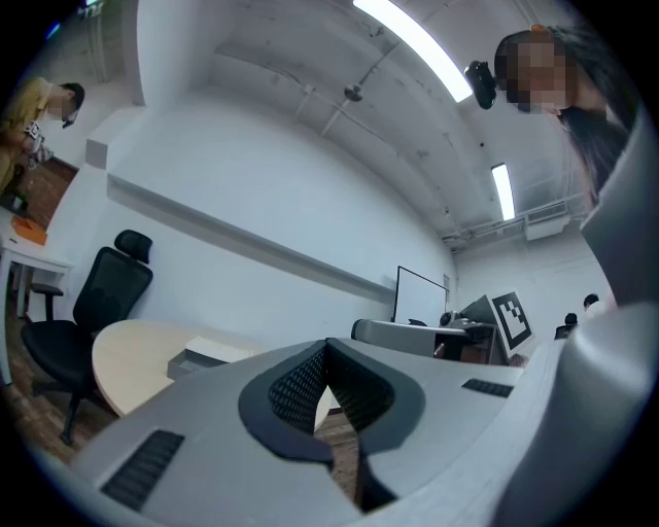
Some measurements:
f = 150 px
**How long would a straight line from the surface at 280,210 to the surface at 438,285 be?
1: 0.67 m
2: 2.14 m
3: 1.20 m
4: 0.38 m**
2: 2.14 m

**farther from camera: the surface at 438,285 or the surface at 348,120?
1: the surface at 348,120
2: the surface at 438,285**
2: the surface at 438,285

**What's the straight distance from the surface at 439,150 over to the surface at 348,120?
1: 4.55 m
2: 1.35 m
3: 2.48 m**
2: 1.35 m

**Work out whether the surface at 280,210 or the surface at 362,145 is the more distant one.
1: the surface at 280,210
2: the surface at 362,145**
2: the surface at 362,145

